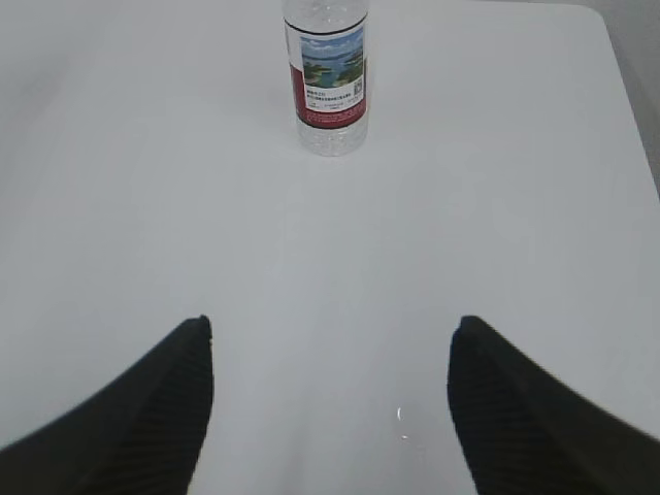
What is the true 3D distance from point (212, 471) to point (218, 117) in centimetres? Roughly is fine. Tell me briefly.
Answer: Somewhere around 31 cm.
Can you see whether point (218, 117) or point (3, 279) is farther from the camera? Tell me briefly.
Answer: Point (218, 117), it's more distant.
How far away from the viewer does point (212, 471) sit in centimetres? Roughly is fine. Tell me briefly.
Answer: 31 cm or so.
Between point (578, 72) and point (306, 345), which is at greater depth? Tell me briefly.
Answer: Point (578, 72), I'd say.
